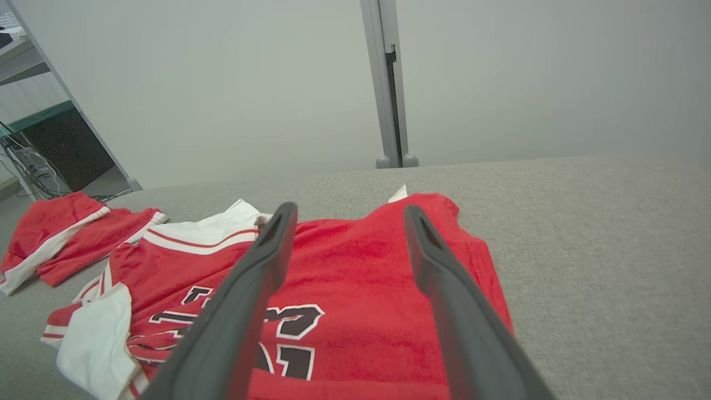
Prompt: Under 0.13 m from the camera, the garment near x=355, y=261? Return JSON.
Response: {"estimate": false}

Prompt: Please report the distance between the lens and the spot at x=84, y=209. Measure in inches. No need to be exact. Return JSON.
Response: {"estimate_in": 16}

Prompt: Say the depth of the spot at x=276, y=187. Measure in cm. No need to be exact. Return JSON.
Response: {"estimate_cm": 44}

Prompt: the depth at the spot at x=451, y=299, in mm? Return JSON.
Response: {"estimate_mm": 68}

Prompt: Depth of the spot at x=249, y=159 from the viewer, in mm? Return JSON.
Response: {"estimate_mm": 815}

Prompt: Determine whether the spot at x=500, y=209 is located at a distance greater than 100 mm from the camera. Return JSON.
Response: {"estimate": true}

